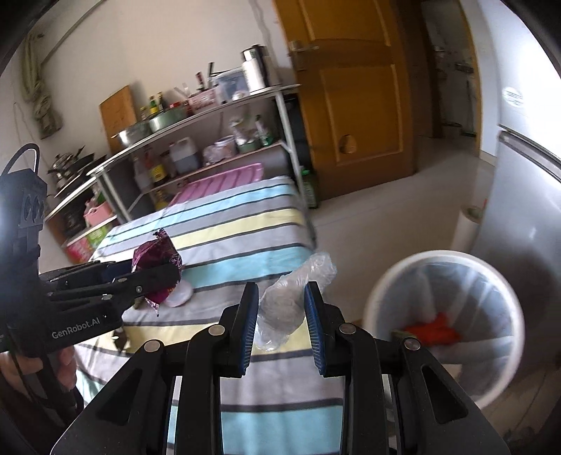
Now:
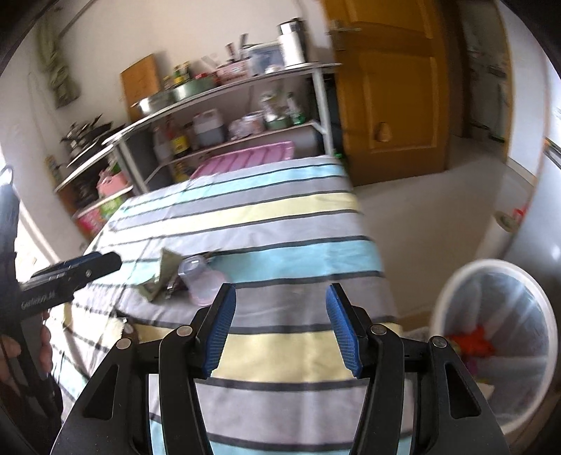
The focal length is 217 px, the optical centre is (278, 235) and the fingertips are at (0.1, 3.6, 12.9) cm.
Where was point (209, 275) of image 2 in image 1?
[179, 284]
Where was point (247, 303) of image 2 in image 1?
[205, 301]
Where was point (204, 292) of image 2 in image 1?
[175, 297]
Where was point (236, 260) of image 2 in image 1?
[198, 271]
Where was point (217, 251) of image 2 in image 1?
[185, 265]
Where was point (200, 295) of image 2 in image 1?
[172, 299]
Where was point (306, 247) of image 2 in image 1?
[251, 256]
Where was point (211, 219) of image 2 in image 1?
[182, 240]
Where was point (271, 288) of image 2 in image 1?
[222, 289]
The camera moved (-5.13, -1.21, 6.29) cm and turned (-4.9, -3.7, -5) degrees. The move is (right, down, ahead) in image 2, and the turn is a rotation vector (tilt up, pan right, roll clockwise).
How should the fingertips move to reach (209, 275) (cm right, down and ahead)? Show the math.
Match in image 1: (179, 284)
Lens distortion: too large to triangulate
Estimated depth ≈ 20.5 cm
Right of the camera ≈ -6.9 cm
Down from the camera ≈ 4.0 cm
Offset = (right, down, depth) - fingertips = (-6.9, 4.0, 20.5) - (0.1, 3.6, 12.9) = (-7.0, 0.4, 7.6) cm
Between the fingers? no
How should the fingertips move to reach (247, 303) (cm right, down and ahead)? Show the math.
Match in image 1: (205, 301)
Lens distortion: too large to triangulate
Estimated depth ≈ 20.1 cm
Right of the camera ≈ -3.1 cm
Down from the camera ≈ 6.6 cm
Offset = (right, down, depth) - fingertips = (-3.1, 6.6, 20.1) - (0.1, 3.6, 12.9) = (-3.2, 3.0, 7.2) cm
Between the fingers? no
